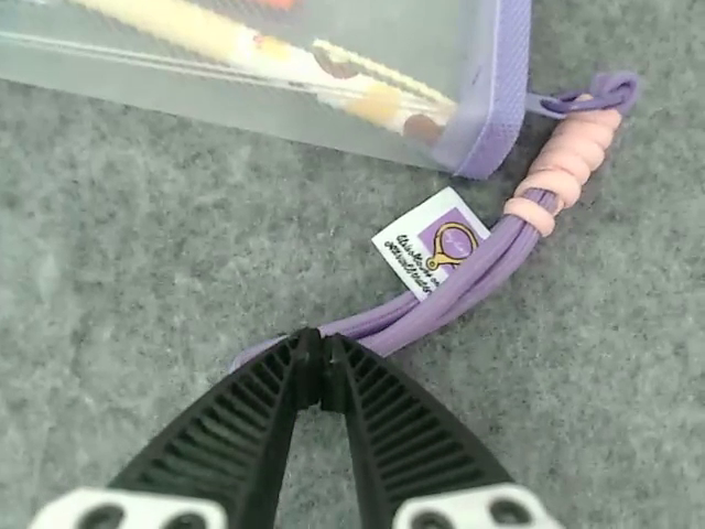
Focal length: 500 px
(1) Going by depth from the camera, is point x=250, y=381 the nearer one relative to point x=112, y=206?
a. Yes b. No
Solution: a. Yes
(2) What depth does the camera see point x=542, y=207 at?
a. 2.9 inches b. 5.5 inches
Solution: b. 5.5 inches
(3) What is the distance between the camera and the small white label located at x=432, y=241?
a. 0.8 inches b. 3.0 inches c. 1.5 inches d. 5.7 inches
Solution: d. 5.7 inches
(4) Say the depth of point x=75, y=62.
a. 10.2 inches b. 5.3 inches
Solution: b. 5.3 inches
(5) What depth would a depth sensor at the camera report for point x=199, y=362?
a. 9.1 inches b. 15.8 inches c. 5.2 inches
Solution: c. 5.2 inches
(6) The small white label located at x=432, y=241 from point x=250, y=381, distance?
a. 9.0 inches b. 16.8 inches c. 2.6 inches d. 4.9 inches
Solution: c. 2.6 inches
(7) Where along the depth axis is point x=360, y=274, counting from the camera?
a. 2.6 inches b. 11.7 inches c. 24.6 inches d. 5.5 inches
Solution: d. 5.5 inches
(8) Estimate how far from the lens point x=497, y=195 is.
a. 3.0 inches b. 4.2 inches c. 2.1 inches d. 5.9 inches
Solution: d. 5.9 inches
